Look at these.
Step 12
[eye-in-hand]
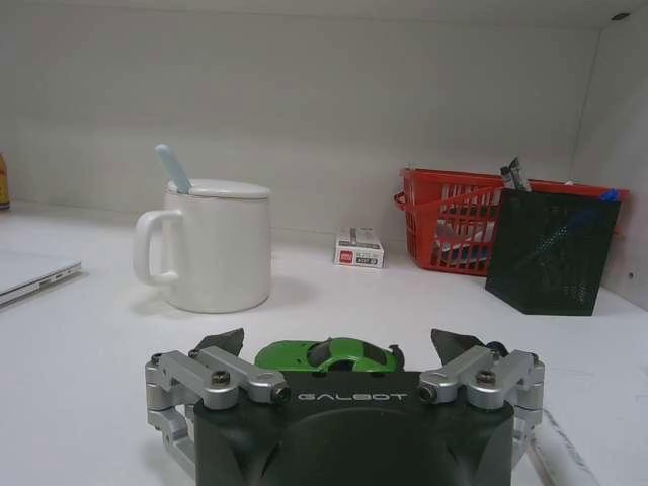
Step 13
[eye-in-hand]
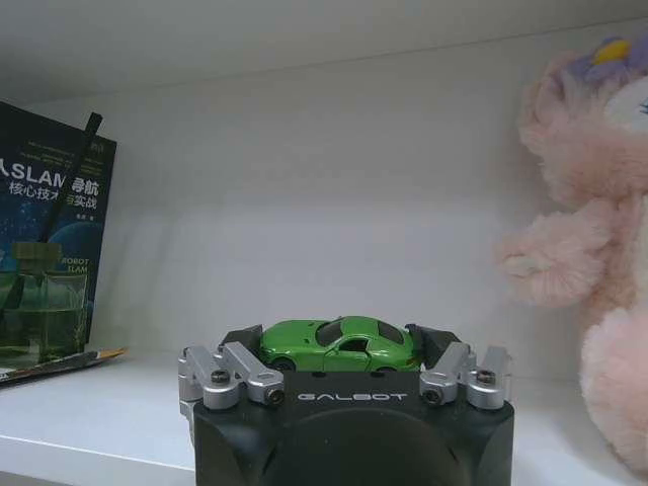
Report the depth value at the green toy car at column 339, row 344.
18.5 centimeters
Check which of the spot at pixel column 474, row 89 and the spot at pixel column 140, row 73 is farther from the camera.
The spot at pixel column 140, row 73
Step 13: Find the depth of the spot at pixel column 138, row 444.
20.3 centimeters
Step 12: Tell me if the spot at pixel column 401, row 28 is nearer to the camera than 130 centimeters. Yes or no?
Yes
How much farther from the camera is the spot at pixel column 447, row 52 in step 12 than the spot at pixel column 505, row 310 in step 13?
21.2 centimeters
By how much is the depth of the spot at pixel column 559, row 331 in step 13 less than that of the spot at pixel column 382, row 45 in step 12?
23.6 centimeters
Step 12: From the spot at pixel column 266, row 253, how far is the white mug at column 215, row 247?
5.1 centimeters
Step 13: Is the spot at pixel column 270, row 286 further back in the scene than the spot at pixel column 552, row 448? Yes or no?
Yes
